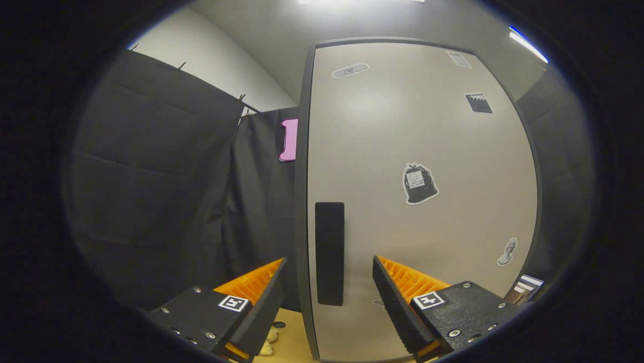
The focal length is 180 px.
For this image, is the camera closer to the surface at (273, 134) or not, when compared with the surface at (397, 249)?
=> no
I'd like to know the distance between the surface at (397, 249) and the cabinet door at (416, 198). Report lengths in inches.
=> 2.6
Please determine whether the surface at (200, 271) is closer to the camera than the cabinet door at (416, 198).
=> no
What's the depth to the surface at (223, 233)? Report lengths in inches.
=> 34.5
The surface at (220, 236) and the surface at (263, 106): which is further from the camera?
=> surface at (263, 106)
